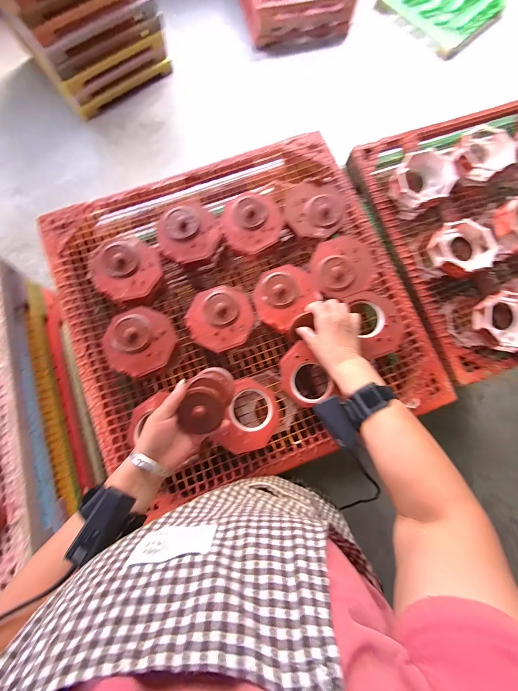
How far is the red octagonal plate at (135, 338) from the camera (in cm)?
48.8
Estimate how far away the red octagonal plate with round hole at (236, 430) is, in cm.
47.6
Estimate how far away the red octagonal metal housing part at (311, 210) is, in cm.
53.4
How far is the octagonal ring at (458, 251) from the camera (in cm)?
59.8
